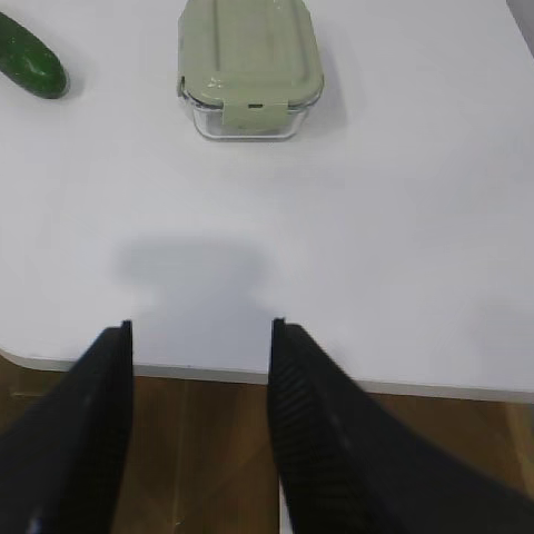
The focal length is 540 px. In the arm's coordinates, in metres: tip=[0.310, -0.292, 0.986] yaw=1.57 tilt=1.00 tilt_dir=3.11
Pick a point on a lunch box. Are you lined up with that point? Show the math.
Lunch box: pixel (248, 66)
Spot straight below the gripper: (178, 499)
Error right in the picture: about 0.048 m
Error up in the picture: about 0.282 m
Picture right, in the arm's axes = (cos(yaw), sin(yaw)) = (cos(1.57), sin(1.57)) = (0.001, 1.000)
Picture up, in the arm's axes = (-sin(yaw), cos(yaw)) = (-1.000, 0.001)
Move = error right * picture right + error up * picture up = 0.048 * (0.001, 1.000) + 0.282 * (-1.000, 0.001) = (-0.282, 0.048) m
Goal = tip + move = (0.310, -0.292) + (-0.282, 0.048) = (0.028, -0.244) m
Distance to move = sqrt((-0.282)^2 + 0.048^2) = 0.286 m
Lined up (within 0.02 m)? 0.286 >= 0.02, so no
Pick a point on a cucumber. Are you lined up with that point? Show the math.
Cucumber: pixel (7, 47)
Spot straight below the gripper: (178, 499)
Error right in the picture: about -0.139 m
Error up in the picture: about 0.330 m
Picture right, in the arm's axes = (cos(yaw), sin(yaw)) = (cos(1.57), sin(1.57)) = (0.001, 1.000)
Picture up, in the arm's axes = (-sin(yaw), cos(yaw)) = (-1.000, 0.001)
Move = error right * picture right + error up * picture up = -0.139 * (0.001, 1.000) + 0.330 * (-1.000, 0.001) = (-0.330, -0.139) m
Goal = tip + move = (0.310, -0.292) + (-0.330, -0.139) = (-0.020, -0.431) m
Distance to move = sqrt((-0.330)^2 + (-0.139)^2) = 0.358 m
Lined up (within 0.02 m)? 0.358 >= 0.02, so no
